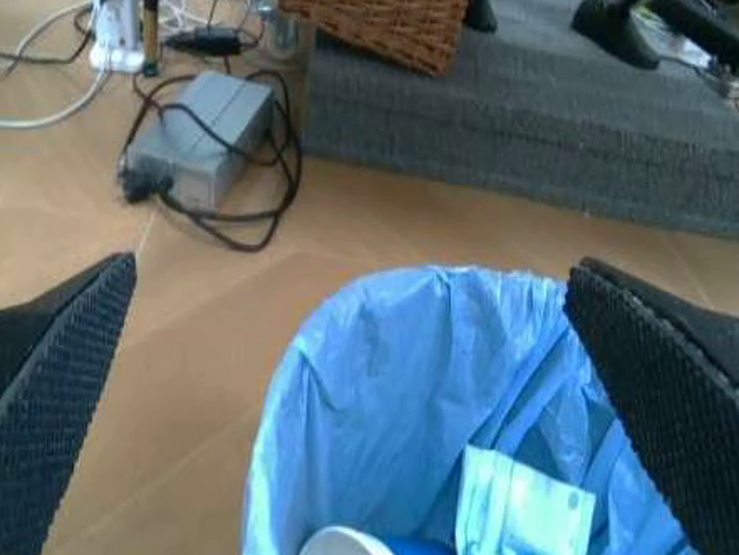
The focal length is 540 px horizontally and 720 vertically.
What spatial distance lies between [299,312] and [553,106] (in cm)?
51.1

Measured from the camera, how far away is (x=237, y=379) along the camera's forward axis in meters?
0.560

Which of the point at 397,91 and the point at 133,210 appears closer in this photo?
the point at 133,210

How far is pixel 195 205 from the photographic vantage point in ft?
2.387

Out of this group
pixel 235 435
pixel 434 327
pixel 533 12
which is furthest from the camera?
pixel 533 12

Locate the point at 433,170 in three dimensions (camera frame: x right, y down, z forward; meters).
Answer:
(0.101, -0.132, 0.903)

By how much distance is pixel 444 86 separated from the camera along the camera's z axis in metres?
0.872

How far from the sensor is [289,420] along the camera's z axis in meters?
0.244

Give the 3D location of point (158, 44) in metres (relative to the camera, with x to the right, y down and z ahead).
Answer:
(-0.390, -0.323, 0.960)

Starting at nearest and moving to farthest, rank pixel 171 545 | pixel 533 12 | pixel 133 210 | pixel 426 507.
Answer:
pixel 426 507 < pixel 171 545 < pixel 133 210 < pixel 533 12

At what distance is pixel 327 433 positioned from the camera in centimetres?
29.4

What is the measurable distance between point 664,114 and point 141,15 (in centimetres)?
91.8

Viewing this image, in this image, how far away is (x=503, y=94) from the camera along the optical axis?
0.898 meters

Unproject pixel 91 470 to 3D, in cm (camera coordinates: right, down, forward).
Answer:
(-24.8, 12.9, 46.0)

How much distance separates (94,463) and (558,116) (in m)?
0.747

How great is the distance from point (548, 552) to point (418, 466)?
0.267 feet

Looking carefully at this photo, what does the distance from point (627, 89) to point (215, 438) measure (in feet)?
2.854

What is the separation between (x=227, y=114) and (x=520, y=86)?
0.486 metres

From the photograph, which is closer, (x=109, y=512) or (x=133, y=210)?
(x=109, y=512)

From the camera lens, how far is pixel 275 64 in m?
1.068

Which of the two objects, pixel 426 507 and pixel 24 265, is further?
pixel 24 265

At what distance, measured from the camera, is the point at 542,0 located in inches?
51.70

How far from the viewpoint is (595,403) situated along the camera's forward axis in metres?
0.310
